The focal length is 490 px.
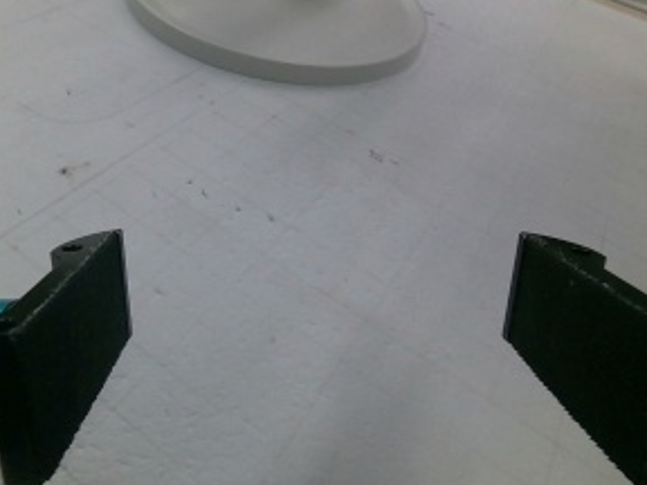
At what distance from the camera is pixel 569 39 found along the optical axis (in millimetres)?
413

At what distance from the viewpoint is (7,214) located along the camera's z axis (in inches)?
6.84

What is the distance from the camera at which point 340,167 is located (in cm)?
23.8

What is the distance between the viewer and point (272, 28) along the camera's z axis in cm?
29.3

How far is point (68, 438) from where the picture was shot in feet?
0.235

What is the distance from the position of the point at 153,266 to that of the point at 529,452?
14.2 centimetres

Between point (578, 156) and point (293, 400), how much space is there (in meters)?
0.231

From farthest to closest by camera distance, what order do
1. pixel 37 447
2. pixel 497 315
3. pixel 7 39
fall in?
pixel 7 39
pixel 497 315
pixel 37 447

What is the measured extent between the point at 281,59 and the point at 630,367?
236 mm

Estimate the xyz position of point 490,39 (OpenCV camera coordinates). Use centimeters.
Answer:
(12.5, -15.3, 37.9)

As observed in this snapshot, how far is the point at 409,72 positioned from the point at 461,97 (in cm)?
3.6

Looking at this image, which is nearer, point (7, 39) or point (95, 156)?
point (95, 156)

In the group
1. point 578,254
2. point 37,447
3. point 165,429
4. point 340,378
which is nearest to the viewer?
point 37,447

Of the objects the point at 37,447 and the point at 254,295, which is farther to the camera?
the point at 254,295

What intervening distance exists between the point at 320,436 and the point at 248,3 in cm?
26.9

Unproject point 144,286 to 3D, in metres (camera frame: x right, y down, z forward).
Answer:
(-0.064, 0.016, 0.169)

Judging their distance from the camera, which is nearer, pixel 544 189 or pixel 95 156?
pixel 95 156

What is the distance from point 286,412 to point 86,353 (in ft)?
0.286

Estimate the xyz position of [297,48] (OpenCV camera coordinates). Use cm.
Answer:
(-1.6, -11.3, 28.2)

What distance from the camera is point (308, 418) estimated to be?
6.05 inches

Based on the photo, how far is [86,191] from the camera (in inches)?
7.49

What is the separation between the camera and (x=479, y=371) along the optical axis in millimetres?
181

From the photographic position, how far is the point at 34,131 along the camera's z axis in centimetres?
20.6
